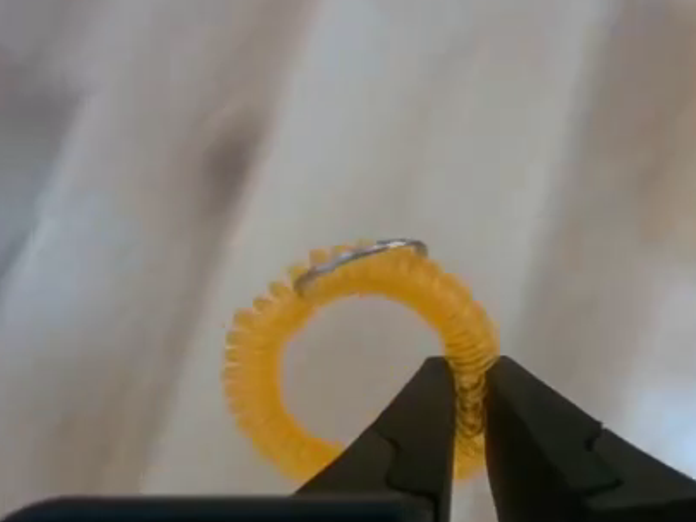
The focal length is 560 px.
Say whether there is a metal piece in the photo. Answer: Yes, there is.
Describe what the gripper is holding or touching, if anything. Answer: The gripper's jaws are at the side of a yellow coiled ring and appear to be gripping it.
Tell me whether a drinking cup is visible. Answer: No, there isn't one.
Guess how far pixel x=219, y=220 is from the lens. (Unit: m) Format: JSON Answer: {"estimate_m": 0.150}
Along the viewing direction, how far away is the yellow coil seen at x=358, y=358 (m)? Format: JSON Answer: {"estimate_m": 0.154}
